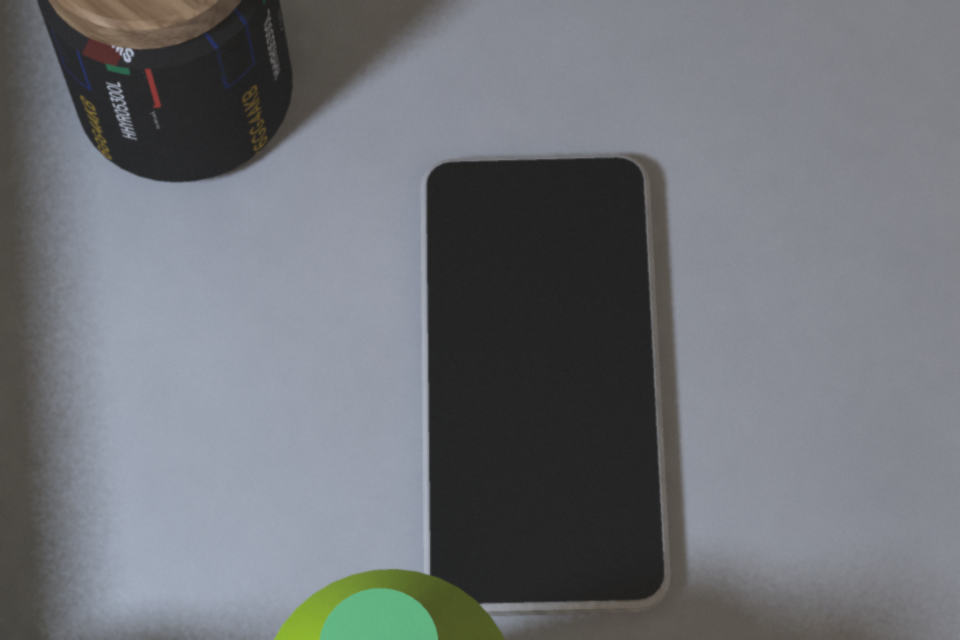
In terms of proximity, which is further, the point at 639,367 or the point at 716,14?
the point at 716,14

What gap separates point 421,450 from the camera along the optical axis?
77.6 centimetres

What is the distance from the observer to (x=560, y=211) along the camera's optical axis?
0.801 metres

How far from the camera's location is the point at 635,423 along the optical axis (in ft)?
2.524

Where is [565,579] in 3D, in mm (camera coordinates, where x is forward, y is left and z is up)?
(748, -27, -81)

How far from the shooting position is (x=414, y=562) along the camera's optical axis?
760 millimetres

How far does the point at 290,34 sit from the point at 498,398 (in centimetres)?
15.9

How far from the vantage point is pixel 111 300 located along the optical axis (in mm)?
800

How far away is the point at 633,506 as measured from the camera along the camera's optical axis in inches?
29.83

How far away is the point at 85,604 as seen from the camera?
2.483 feet

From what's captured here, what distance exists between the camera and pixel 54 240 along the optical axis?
0.810m

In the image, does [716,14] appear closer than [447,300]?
No

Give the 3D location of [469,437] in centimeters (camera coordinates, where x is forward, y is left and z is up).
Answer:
(76.8, 0.3, -3.7)

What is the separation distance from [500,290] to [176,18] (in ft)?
0.466

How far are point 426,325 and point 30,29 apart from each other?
0.184 m

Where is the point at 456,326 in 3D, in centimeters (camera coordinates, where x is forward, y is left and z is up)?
(78.5, 0.8, -0.2)

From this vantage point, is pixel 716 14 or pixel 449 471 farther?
pixel 716 14

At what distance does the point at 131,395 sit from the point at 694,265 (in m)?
0.190

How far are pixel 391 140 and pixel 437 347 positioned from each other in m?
0.083

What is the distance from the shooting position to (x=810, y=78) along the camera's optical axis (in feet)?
2.721

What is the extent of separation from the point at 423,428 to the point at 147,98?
0.447ft
